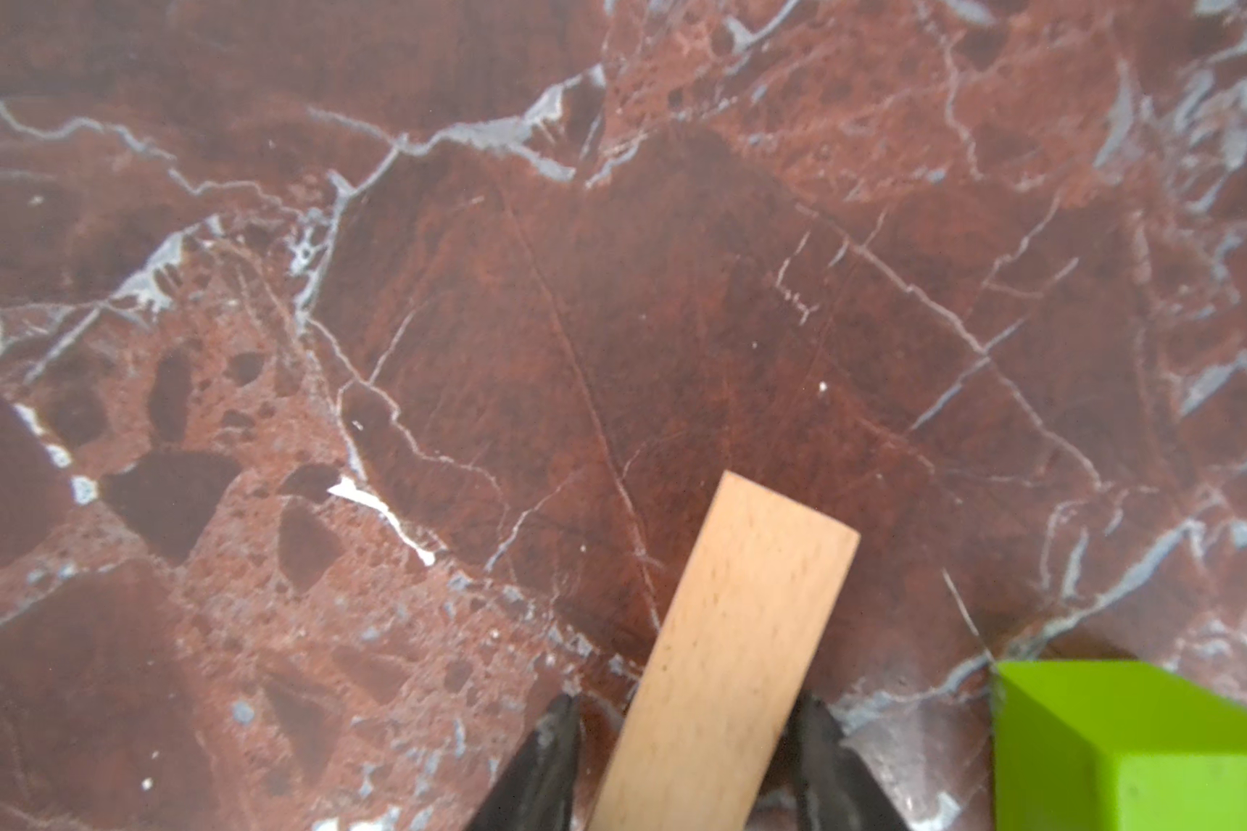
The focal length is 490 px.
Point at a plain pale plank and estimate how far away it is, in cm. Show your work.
Location: (771, 557)
Edge pixels: (646, 668), (784, 724)
Size in the image = √((784 − 646)² + (724 − 668)²) = 149 px
Physical size ≈ 2.5 cm
Distance = focal length × physical size ÷ size in the image = 490 × 2.5 ÷ 149 = 8.2 cm
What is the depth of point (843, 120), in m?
0.099
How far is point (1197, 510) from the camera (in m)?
0.093
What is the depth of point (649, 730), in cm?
8.3
